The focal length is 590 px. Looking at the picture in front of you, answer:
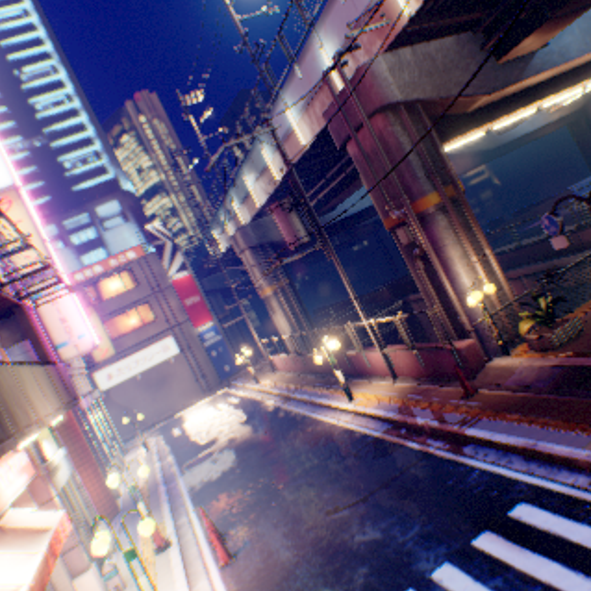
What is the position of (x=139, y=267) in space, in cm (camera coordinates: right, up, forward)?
(-1180, 235, 4756)

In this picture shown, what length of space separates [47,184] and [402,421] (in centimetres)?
6805

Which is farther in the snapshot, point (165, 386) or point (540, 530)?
point (165, 386)

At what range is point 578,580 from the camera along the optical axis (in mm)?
7045

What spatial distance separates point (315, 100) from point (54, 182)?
59980 millimetres

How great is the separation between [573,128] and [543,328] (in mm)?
40418

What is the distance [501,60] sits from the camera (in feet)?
56.1

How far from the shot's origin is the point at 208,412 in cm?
3810

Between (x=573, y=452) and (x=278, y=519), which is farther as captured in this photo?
(x=278, y=519)

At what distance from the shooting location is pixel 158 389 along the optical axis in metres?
47.0

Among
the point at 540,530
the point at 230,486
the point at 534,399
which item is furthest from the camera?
the point at 230,486

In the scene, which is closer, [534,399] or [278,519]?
[534,399]

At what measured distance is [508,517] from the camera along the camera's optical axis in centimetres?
912

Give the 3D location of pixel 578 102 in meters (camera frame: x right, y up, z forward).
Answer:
(23.12, 15.71, 45.04)

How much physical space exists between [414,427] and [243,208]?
2482 centimetres

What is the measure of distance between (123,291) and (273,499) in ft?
114

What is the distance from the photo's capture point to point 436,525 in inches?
398

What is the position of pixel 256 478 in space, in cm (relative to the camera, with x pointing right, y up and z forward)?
(-105, -542, 1839)

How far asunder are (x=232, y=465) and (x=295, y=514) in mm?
7864

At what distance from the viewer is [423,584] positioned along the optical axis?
28.6 feet

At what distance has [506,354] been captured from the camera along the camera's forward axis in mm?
15809

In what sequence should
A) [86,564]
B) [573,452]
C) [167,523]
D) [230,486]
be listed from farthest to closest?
[230,486]
[167,523]
[86,564]
[573,452]

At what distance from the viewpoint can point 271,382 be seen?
35193mm
